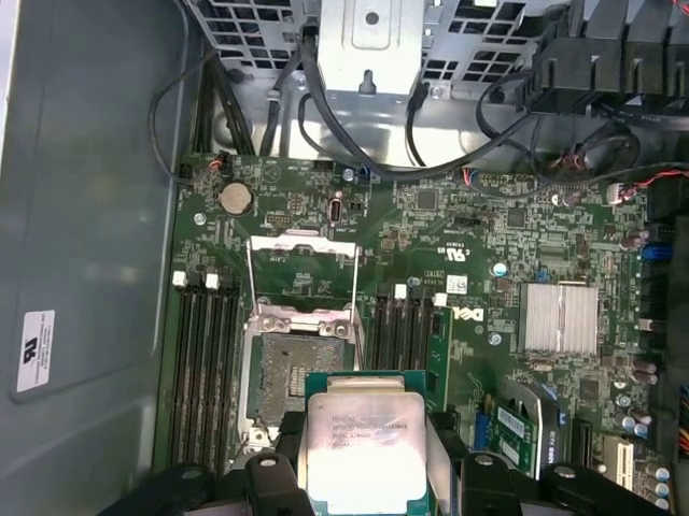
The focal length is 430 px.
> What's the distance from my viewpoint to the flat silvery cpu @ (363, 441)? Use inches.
6
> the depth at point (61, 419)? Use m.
0.18
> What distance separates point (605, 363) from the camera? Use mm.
266
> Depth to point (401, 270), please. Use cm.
27
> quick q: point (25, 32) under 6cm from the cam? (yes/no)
no
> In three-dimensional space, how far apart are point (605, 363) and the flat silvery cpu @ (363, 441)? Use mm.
193
